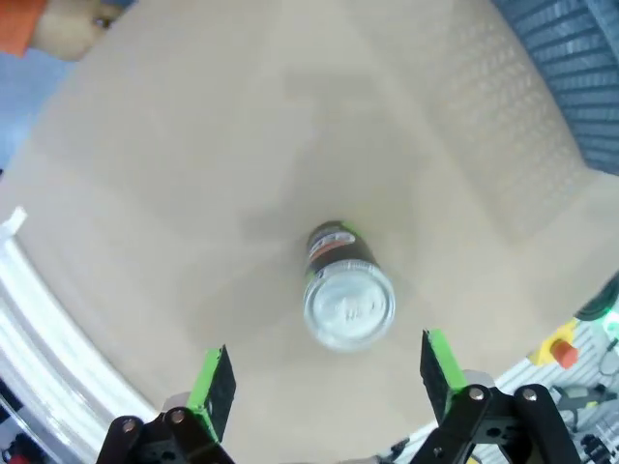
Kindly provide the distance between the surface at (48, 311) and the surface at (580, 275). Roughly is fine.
66 centimeters.
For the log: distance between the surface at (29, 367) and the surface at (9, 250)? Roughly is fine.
18 centimeters.
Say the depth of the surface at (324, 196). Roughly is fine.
32 centimeters.
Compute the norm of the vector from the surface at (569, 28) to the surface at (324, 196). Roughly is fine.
26 centimeters.
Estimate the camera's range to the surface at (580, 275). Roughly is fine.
34 centimeters.
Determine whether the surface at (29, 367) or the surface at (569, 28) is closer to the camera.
The surface at (569, 28).
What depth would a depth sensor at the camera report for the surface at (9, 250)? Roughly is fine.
33 centimeters.
